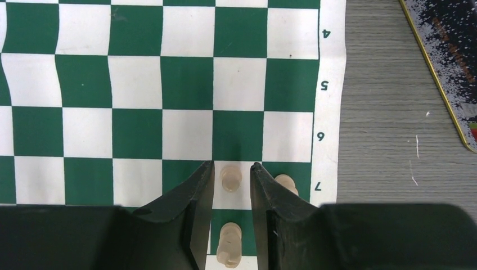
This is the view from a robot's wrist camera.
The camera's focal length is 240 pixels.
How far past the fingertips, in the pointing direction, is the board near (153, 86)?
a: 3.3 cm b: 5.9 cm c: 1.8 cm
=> b
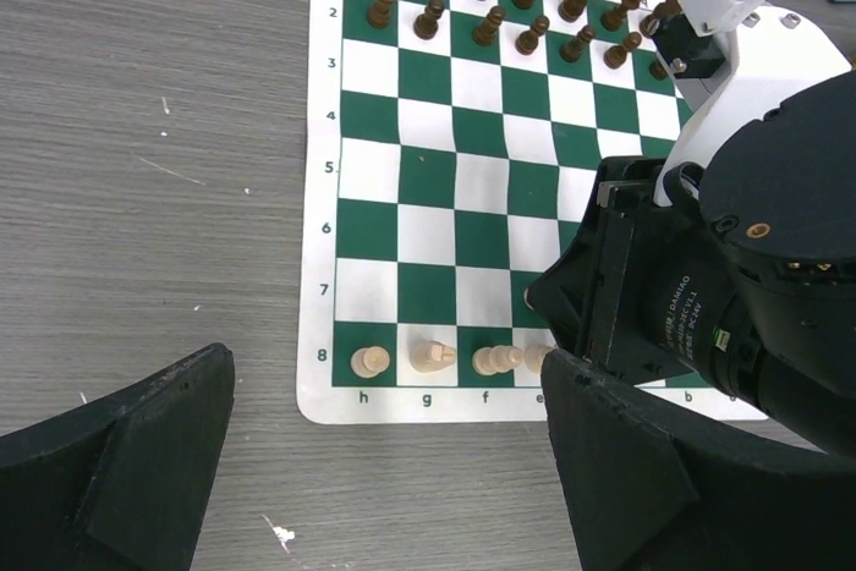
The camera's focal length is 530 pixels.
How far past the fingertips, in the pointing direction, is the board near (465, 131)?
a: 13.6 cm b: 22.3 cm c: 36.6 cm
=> b
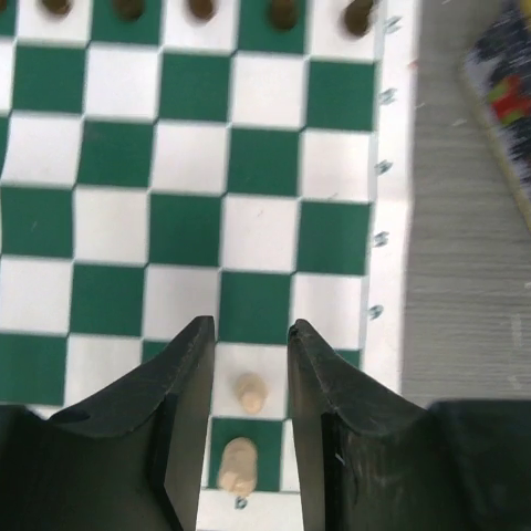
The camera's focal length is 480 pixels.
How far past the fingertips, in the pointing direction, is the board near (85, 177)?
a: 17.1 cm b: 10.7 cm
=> b
